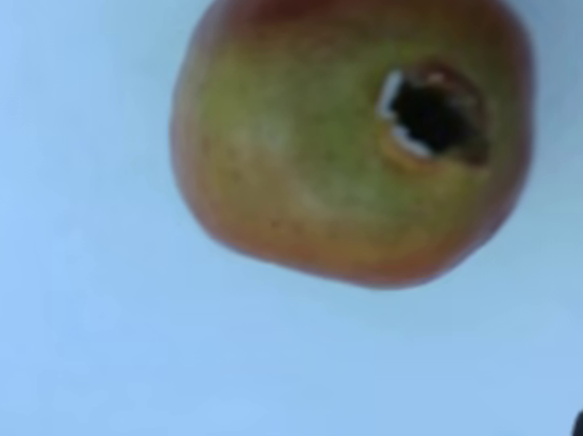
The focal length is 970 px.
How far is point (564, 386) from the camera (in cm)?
27.3
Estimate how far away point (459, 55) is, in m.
0.181
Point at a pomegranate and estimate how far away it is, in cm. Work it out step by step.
Position in the image: (359, 109)
Edge pixels: (179, 72), (530, 148)
Size in the image = sqrt((530 - 179)^2 + (148 - 72)^2) = 359 px
True size: about 7.3 cm
Distance from the camera = focal length * true size / size in the image = 970 * 7.3 / 359 = 19.7 cm
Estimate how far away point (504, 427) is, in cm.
27.9
